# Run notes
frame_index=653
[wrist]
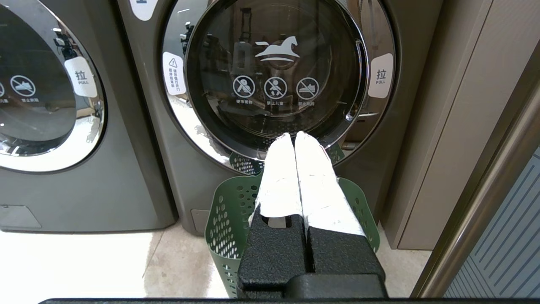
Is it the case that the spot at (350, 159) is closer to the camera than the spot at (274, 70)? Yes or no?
No
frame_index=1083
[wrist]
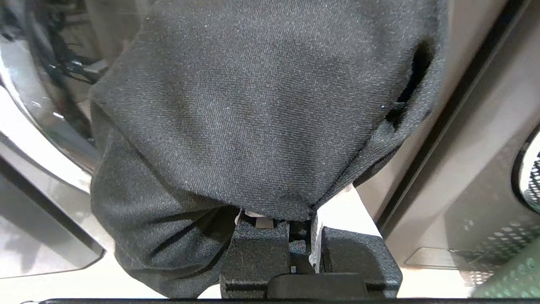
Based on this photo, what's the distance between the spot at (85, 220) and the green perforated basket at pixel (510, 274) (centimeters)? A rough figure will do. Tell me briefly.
About 85cm.
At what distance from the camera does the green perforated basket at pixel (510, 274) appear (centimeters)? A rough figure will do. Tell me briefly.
The green perforated basket at pixel (510, 274) sits about 54cm away.
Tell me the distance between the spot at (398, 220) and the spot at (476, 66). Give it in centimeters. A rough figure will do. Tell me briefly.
approx 38cm
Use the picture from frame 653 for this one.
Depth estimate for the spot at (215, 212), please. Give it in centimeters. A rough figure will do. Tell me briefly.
That's 69cm.
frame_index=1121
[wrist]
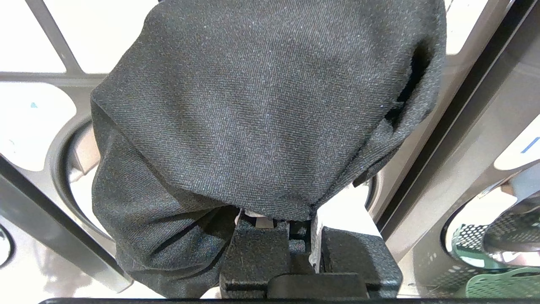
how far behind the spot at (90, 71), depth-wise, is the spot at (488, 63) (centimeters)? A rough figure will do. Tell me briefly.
by 7cm
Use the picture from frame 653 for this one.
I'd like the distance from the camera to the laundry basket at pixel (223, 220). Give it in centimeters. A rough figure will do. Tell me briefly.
Somewhere near 74cm.
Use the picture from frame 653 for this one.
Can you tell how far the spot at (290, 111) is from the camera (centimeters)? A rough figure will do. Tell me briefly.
65cm, roughly.
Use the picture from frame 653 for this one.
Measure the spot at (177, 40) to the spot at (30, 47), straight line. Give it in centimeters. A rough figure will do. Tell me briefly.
They're about 35cm apart.
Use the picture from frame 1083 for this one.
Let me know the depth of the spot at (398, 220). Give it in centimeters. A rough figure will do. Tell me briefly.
Estimated at 60cm.
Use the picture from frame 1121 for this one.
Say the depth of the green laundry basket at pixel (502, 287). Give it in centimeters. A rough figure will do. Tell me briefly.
About 72cm from the camera.
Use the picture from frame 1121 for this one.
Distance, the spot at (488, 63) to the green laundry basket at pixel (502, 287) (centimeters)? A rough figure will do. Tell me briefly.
Close to 71cm.
